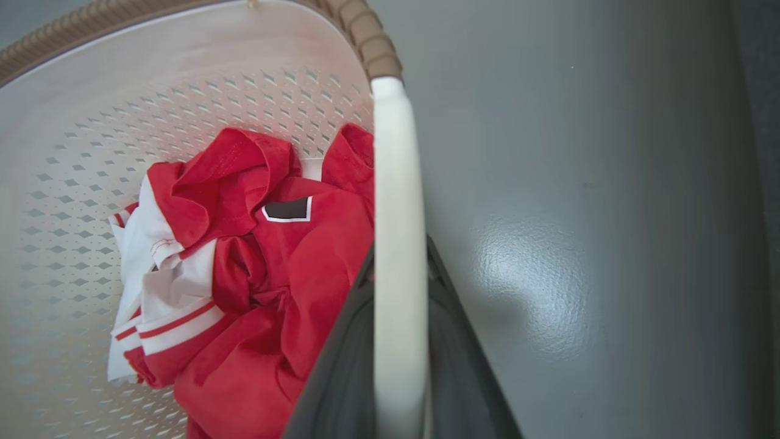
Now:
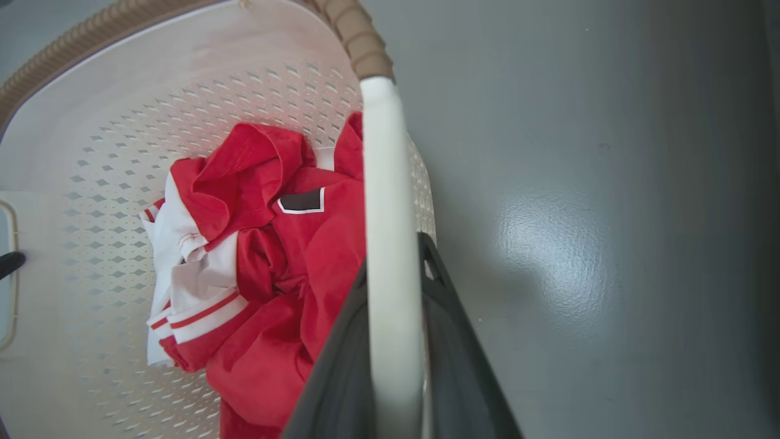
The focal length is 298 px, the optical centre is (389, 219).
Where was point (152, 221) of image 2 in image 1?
[122, 226]
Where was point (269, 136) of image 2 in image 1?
[258, 143]
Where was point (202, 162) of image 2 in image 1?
[182, 166]
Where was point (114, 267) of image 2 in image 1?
[76, 274]
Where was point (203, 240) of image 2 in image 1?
[179, 247]
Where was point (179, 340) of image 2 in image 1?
[148, 351]
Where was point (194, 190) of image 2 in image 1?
[172, 194]
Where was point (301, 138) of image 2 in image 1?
[289, 146]
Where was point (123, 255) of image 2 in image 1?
[87, 262]
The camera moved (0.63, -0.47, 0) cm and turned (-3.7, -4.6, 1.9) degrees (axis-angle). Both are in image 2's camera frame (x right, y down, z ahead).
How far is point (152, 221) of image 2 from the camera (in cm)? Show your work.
Match in image 1: (122, 226)
Lens distortion: too large to triangulate
Depth by eye ≈ 22.4 cm
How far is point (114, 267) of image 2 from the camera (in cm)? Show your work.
Match in image 1: (76, 274)
Lens distortion: too large to triangulate
Depth by eye ≈ 21.7 cm
